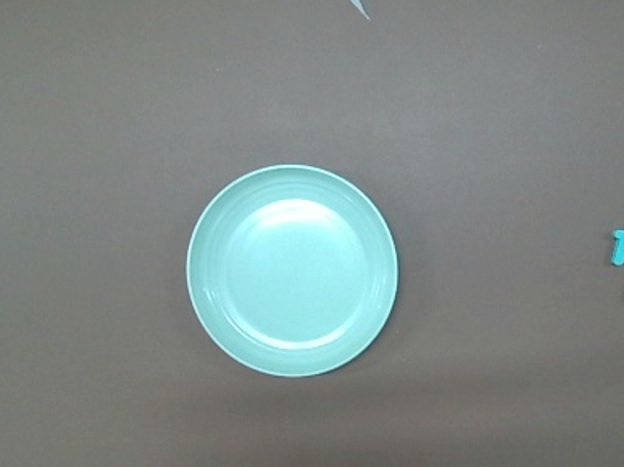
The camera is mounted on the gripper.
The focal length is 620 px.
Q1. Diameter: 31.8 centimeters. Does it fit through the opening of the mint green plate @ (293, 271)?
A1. no

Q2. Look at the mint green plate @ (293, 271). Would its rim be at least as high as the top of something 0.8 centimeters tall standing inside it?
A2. yes

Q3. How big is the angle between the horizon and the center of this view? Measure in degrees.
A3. 84 degrees

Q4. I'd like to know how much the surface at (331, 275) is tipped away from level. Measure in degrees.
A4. 2 degrees

